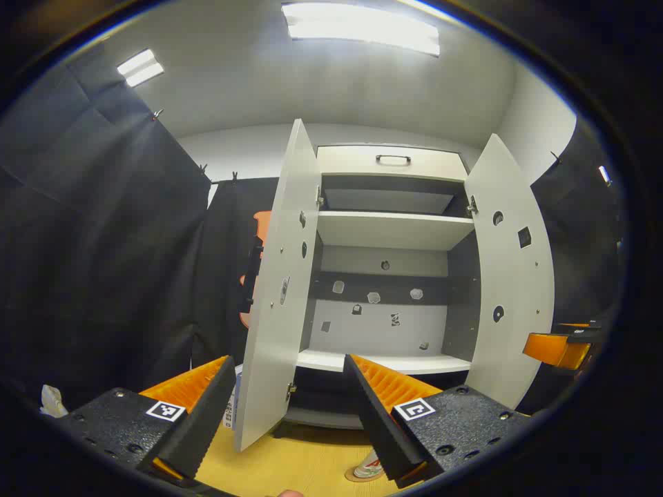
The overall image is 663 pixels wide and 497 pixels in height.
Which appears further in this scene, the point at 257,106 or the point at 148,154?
the point at 257,106

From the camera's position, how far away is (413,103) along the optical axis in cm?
148.6

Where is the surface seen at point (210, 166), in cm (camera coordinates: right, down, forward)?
(-98.0, -80.8, 153.8)

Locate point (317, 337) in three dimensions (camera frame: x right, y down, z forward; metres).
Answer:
(-0.041, 0.376, 0.758)

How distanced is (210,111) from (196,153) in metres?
0.528

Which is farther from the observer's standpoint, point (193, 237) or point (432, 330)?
point (193, 237)

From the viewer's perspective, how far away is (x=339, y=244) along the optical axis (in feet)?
2.842

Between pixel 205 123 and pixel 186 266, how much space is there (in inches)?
73.01

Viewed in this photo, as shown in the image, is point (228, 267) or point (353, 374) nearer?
point (353, 374)

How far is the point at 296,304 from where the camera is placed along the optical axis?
44.1cm

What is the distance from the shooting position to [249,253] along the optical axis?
110.5 cm

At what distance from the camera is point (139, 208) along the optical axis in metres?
0.591

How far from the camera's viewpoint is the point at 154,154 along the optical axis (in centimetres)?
64.4

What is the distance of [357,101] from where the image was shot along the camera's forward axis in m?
1.555

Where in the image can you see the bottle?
[367, 469]

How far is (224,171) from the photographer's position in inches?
58.76

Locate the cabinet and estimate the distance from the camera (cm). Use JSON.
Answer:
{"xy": [382, 303], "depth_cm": 78.5}

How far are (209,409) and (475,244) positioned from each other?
71.8cm

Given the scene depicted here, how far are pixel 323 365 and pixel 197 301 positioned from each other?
80.6 cm
